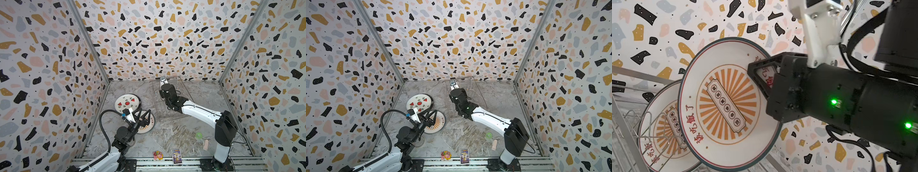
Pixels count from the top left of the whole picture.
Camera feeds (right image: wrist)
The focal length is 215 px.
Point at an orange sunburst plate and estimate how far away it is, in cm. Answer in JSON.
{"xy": [726, 104], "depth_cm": 32.4}
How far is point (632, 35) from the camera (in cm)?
53.1
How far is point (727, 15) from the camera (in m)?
0.64
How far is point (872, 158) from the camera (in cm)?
72.1
